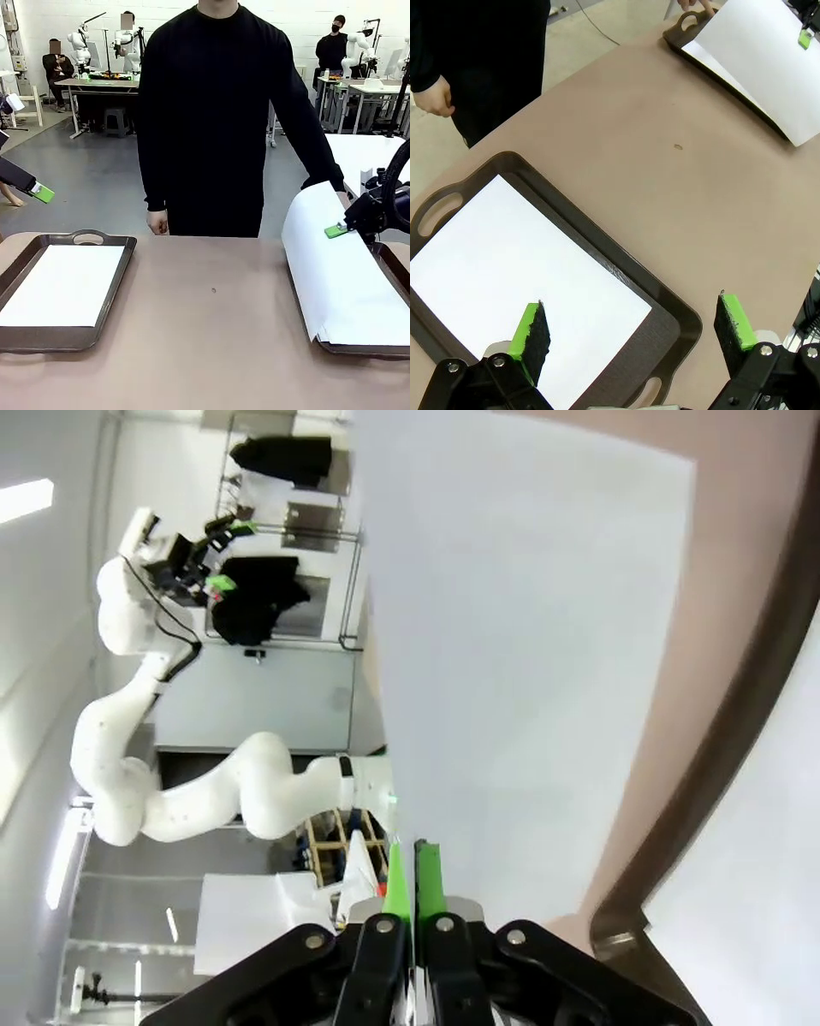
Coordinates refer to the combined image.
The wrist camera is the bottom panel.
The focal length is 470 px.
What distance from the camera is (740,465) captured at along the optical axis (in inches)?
7.92

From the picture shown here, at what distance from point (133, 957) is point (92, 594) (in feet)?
10.454

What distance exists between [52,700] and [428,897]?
397.2 cm

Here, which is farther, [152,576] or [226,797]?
[226,797]

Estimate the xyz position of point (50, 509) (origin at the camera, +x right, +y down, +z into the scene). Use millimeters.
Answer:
(-2600, -1576, 2277)

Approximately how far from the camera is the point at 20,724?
2.337 m

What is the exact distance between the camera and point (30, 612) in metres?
2.341

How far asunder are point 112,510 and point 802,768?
472.1 cm

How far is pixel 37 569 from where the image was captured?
232.2cm

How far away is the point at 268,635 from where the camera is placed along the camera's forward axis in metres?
4.034

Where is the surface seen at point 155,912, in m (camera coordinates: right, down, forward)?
(-2.107, 1.462, 3.148)

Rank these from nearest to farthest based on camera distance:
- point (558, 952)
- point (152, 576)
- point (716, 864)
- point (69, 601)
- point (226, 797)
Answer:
point (558, 952)
point (716, 864)
point (152, 576)
point (226, 797)
point (69, 601)

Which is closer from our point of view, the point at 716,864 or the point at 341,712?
the point at 716,864

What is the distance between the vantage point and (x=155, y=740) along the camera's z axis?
14.683 feet

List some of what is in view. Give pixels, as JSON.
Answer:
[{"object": "pinched paper", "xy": [514, 655]}]

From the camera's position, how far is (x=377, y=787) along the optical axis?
0.942 meters

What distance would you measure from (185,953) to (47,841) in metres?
1.401

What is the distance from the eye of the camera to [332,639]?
4.426 metres
